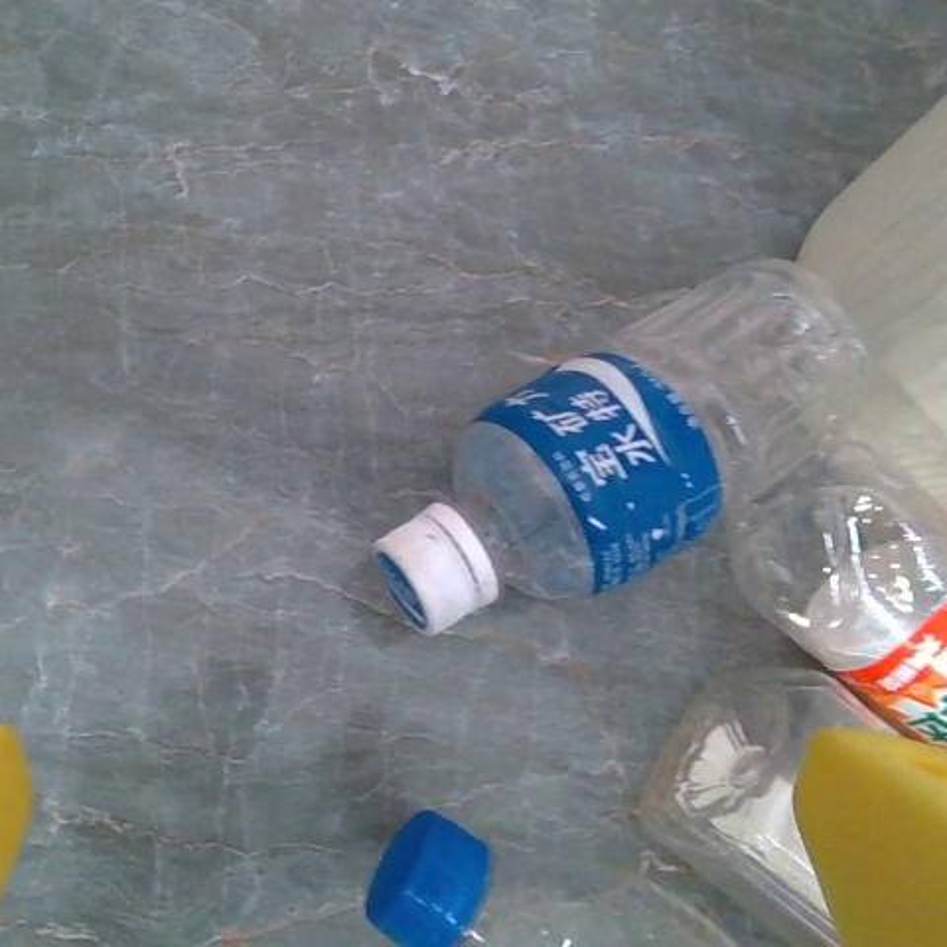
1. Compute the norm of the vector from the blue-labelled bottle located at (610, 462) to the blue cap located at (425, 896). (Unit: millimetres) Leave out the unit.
113
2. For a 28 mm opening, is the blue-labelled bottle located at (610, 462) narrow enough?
no
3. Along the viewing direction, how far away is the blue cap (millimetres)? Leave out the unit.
175
